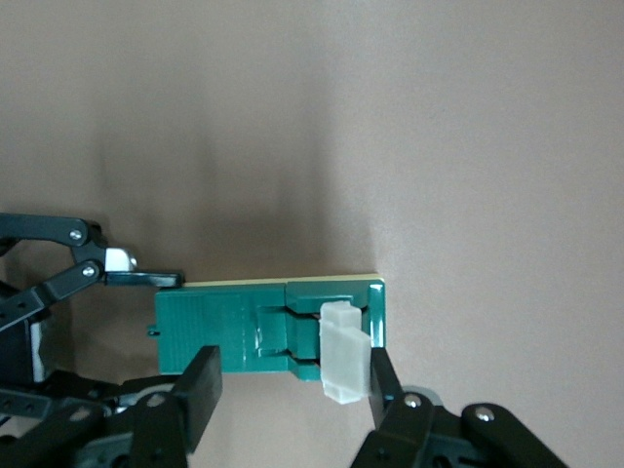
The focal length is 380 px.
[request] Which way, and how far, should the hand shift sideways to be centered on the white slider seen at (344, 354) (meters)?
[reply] Roughly 0.023 m to the right for the white slider seen at (344, 354).
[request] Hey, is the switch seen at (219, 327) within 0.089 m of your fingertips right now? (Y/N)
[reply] Y.
